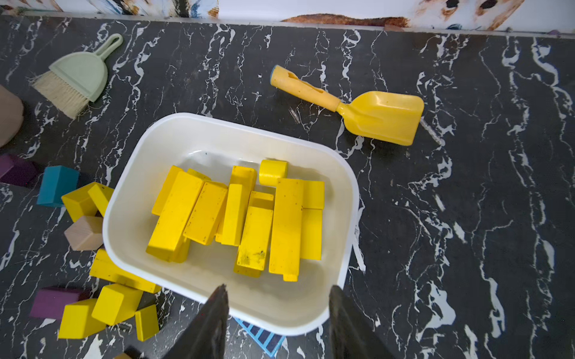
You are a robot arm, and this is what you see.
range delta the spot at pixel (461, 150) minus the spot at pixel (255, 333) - 4.2 cm
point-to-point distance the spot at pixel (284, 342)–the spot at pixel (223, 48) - 39.8 cm
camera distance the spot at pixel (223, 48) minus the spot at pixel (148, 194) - 9.2 cm
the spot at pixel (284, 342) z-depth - 22.0 cm
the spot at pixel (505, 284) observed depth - 21.3 cm
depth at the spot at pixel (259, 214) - 22.4 cm
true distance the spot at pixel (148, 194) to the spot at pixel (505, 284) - 40.7 cm
